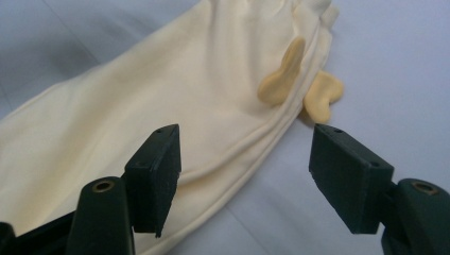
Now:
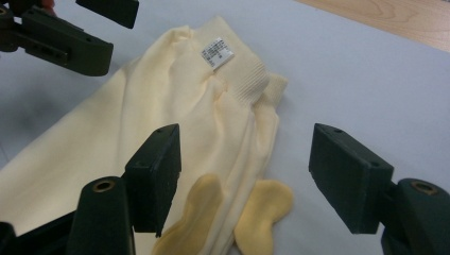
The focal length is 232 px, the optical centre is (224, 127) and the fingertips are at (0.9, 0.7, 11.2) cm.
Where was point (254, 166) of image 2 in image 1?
[318, 59]
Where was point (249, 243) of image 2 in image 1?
[315, 107]
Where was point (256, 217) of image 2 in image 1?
[319, 93]
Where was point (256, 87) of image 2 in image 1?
[322, 4]
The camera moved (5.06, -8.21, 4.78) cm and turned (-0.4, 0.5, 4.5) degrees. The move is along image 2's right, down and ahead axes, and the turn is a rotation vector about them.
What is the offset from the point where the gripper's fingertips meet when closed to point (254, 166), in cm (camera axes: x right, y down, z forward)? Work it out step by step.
In image 1: (318, 59)
Lens distortion: small
With the camera's turn undone = (318, 59) rotated by (0.4, -0.5, -4.5) degrees = (310, 50)
Shift in y = 50 - 166 = -116 px
Pixels from centre = 50 - 127 = -77 px
Depth = (focal length * move down - pixels from centre * move ahead) / shift = (232 * (-8.21) - (-77) * 4.78) / (-116) = (-1904.72 - (-368.06)) / (-116) = -1536.66 / (-116) = 13.2 cm
Right of the camera = (x - centre x) * depth / focal length = (254 - 224) * 13.2 / 232 = 1.7 cm
Down from the camera = (y - centre y) * depth / focal length = (166 - 127) * 13.2 / 232 = 2.2 cm
From the fingertips = (right, down, depth) - fingertips = (1.7, 2.2, 13.2) - (0.9, 0.7, 11.2) = (0.8, 1.5, 2.0) cm
Between the fingers? no
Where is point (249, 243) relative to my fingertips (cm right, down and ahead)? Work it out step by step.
In image 1: (315, 107)
Lens distortion: small
With the camera's turn undone = (315, 107) rotated by (0.4, -0.5, -4.5) degrees = (311, 98)
Shift in y = 98 - 243 = -145 px
Pixels from centre = 98 - 127 = -29 px
Depth = (focal length * move down - pixels from centre * move ahead) / shift = (232 * (-8.21) - (-29) * 4.78) / (-145) = (-1904.72 - (-138.62)) / (-145) = -1766.1 / (-145) = 12.2 cm
Right of the camera = (x - centre x) * depth / focal length = (249 - 224) * 12.2 / 232 = 1.3 cm
Down from the camera = (y - centre y) * depth / focal length = (243 - 127) * 12.2 / 232 = 6.1 cm
From the fingertips = (right, down, depth) - fingertips = (1.3, 6.1, 12.2) - (0.9, 0.7, 11.2) = (0.4, 5.4, 1.0) cm
Between the fingers? no
